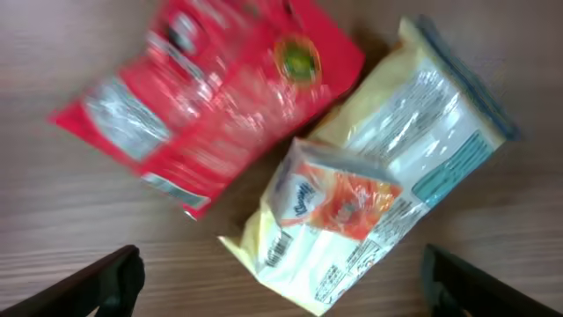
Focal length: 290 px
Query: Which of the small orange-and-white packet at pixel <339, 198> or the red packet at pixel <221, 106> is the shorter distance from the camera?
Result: The red packet.
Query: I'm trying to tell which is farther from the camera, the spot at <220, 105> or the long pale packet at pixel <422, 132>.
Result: The long pale packet at pixel <422, 132>.
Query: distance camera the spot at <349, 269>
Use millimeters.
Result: Approx. 218 mm.
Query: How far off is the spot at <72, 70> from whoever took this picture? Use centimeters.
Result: Approx. 16.7 cm.
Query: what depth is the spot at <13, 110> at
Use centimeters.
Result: Approx. 17.1 cm.
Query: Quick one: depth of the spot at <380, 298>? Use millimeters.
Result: Approx. 301 mm.
